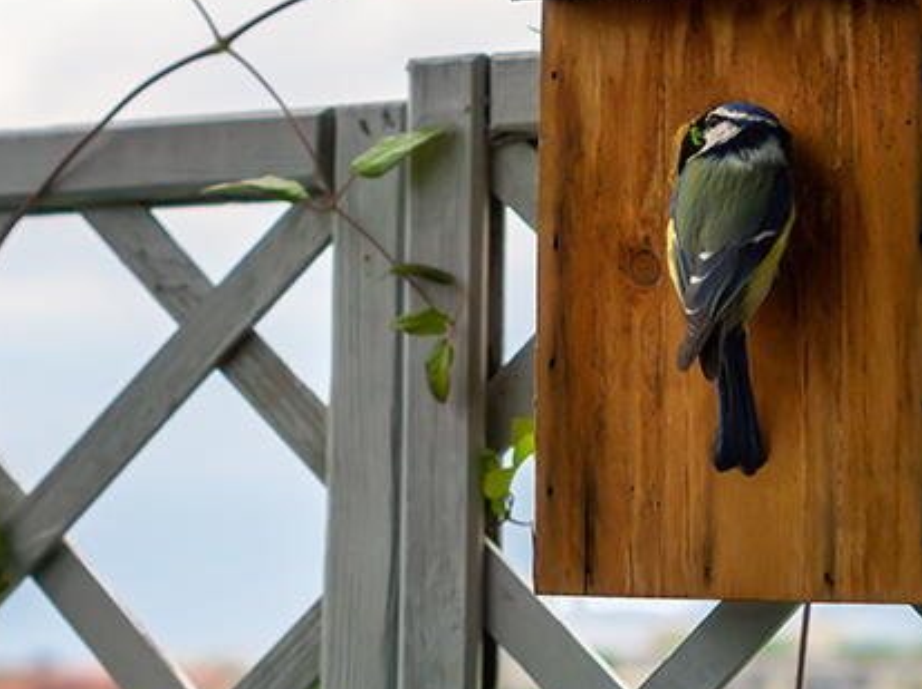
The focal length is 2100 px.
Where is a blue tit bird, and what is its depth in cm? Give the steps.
Location: (728, 255)
Opposite edges: (724, 469), (733, 103)
Apparent span = √((733 - 724)² + (469 - 103)²) = 366 px
True span ≈ 11.6 cm
Distance from the camera = focal length · true span / apparent span = 2100 · 11.6 / 366 = 66.6 cm
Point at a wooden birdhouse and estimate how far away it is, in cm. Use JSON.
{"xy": [853, 261], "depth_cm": 68.2}
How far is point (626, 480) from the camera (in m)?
0.70
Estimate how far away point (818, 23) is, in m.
0.69
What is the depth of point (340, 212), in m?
0.86
